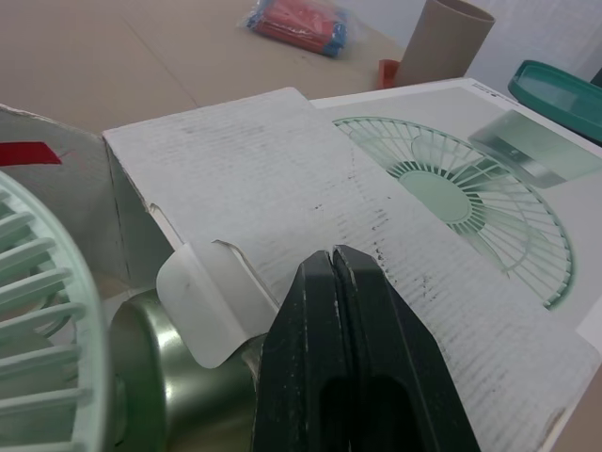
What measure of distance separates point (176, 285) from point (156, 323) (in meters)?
0.010

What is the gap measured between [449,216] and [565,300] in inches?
1.79

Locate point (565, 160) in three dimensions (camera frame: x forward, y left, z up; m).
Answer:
(0.189, -0.137, 0.035)

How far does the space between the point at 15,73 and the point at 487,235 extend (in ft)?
1.101

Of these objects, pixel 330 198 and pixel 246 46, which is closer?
pixel 330 198

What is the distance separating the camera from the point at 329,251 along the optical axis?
0.106 metres

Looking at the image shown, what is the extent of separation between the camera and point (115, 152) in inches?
4.59

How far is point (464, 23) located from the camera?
0.334 meters

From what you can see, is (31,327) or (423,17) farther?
(423,17)

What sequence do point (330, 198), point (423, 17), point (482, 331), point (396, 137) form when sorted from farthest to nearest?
point (423, 17) > point (396, 137) > point (330, 198) > point (482, 331)

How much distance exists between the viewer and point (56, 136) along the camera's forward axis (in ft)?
0.406

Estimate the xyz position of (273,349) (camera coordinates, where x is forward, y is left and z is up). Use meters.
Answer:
(0.066, 0.005, -0.022)

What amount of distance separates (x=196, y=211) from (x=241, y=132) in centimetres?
4.4

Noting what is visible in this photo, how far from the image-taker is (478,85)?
0.245 meters

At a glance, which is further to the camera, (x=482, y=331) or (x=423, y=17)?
(x=423, y=17)

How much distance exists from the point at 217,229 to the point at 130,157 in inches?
1.59

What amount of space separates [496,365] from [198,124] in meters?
0.121

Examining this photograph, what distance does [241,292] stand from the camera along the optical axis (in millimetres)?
93

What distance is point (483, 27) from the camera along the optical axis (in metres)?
0.339

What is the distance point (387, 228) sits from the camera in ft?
0.394

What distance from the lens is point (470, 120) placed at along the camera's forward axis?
0.652 feet

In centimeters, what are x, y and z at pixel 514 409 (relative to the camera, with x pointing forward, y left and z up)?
(8.7, -5.1, -4.3)

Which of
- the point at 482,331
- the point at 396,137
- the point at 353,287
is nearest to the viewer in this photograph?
the point at 353,287
